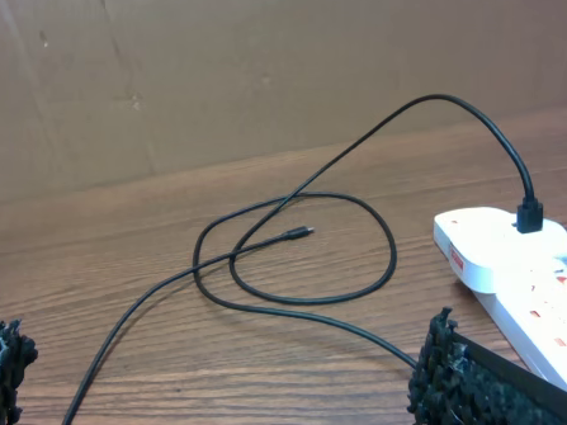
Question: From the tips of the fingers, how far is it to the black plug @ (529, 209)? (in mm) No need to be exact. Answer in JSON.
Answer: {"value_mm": 267}

